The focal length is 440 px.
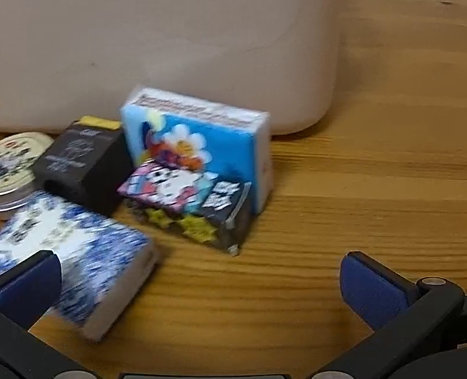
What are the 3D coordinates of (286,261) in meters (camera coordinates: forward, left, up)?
(0.180, -0.022, -0.030)

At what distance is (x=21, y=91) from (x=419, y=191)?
0.706 ft

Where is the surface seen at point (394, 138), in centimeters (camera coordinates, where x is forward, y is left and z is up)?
(23.3, -9.1, 2.7)

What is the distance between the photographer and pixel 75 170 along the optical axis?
182 mm

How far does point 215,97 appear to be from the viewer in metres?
0.207

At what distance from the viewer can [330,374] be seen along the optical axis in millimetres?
63

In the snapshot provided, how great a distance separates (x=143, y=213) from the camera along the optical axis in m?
0.189

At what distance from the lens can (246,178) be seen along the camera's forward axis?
180 mm

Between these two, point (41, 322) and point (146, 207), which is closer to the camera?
point (41, 322)

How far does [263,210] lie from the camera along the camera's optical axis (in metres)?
0.202

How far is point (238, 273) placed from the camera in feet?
0.581

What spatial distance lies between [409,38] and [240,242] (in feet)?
0.827

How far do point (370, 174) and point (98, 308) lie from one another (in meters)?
0.144

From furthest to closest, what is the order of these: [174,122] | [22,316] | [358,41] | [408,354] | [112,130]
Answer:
[358,41], [112,130], [174,122], [22,316], [408,354]

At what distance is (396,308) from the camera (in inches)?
3.97

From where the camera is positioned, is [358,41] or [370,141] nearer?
[370,141]

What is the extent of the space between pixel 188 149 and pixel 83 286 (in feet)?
0.235
